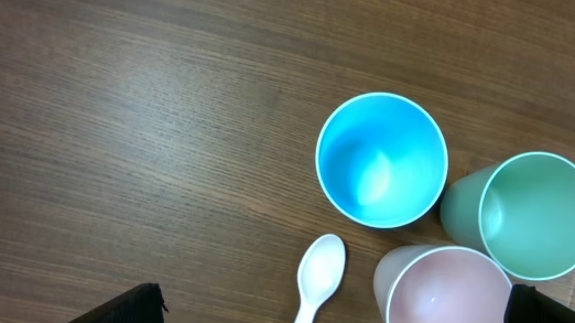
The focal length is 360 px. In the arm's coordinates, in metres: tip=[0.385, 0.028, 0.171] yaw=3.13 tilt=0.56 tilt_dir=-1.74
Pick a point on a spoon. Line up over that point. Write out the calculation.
Spoon: pixel (319, 272)
Spot straight below the gripper: (311, 242)
Gap right in the image ≈ 0.007 m
Gap up in the image ≈ -0.022 m
Image right, in the arm's axes = (cos(yaw), sin(yaw)) = (cos(3.13), sin(3.13)) = (-1.000, 0.012)
Image up, in the arm's axes = (-sin(yaw), cos(yaw)) = (-0.012, -1.000)
Move = gap right · image right + gap up · image up = 0.007 · (-1.000, 0.012) + (-0.022) · (-0.012, -1.000) = (-0.007, 0.022) m
Target = tip + move = (0.385, 0.028) + (-0.007, 0.022) = (0.378, 0.050) m
Distance to move = √((-0.007)² + 0.022²) = 0.023 m
Lined up before moving (within 0.02 m)? 0.023 ≥ 0.02, so no
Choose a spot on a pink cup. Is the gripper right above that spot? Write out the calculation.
Pink cup: pixel (442, 286)
Spot straight below the gripper: (311, 242)
Gap right in the image ≈ 0.093 m
Gap up in the image ≈ -0.029 m
Image right, in the arm's axes = (cos(yaw), sin(yaw)) = (cos(3.13), sin(3.13)) = (-1.000, 0.012)
Image up, in the arm's axes = (-sin(yaw), cos(yaw)) = (-0.012, -1.000)
Move = gap right · image right + gap up · image up = 0.093 · (-1.000, 0.012) + (-0.029) · (-0.012, -1.000) = (-0.093, 0.030) m
Target = tip + move = (0.385, 0.028) + (-0.093, 0.030) = (0.292, 0.058) m
Distance to move = √((-0.093)² + 0.030²) = 0.098 m
Lined up (within 0.02 m)? 0.098 ≥ 0.02, so no
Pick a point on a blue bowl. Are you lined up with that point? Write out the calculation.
Blue bowl: pixel (381, 144)
Spot straight below the gripper: (311, 242)
Gap right in the image ≈ 0.053 m
Gap up in the image ≈ 0.075 m
Image right, in the arm's axes = (cos(yaw), sin(yaw)) = (cos(3.13), sin(3.13)) = (-1.000, 0.012)
Image up, in the arm's axes = (-sin(yaw), cos(yaw)) = (-0.012, -1.000)
Move = gap right · image right + gap up · image up = 0.053 · (-1.000, 0.012) + 0.075 · (-0.012, -1.000) = (-0.054, -0.074) m
Target = tip + move = (0.385, 0.028) + (-0.054, -0.074) = (0.331, -0.046) m
Distance to move = √((-0.054)² + (-0.074)²) = 0.092 m
Lined up (within 0.02 m)? 0.092 ≥ 0.02, so no
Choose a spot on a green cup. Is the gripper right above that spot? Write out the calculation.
Green cup: pixel (518, 207)
Spot straight below the gripper: (311, 242)
Gap right in the image ≈ 0.160 m
Gap up in the image ≈ 0.027 m
Image right, in the arm's axes = (cos(yaw), sin(yaw)) = (cos(3.13), sin(3.13)) = (-1.000, 0.012)
Image up, in the arm's axes = (-sin(yaw), cos(yaw)) = (-0.012, -1.000)
Move = gap right · image right + gap up · image up = 0.160 · (-1.000, 0.012) + 0.027 · (-0.012, -1.000) = (-0.160, -0.025) m
Target = tip + move = (0.385, 0.028) + (-0.160, -0.025) = (0.225, 0.003) m
Distance to move = √((-0.160)² + (-0.025)²) = 0.162 m
Lined up (within 0.02 m)? 0.162 ≥ 0.02, so no
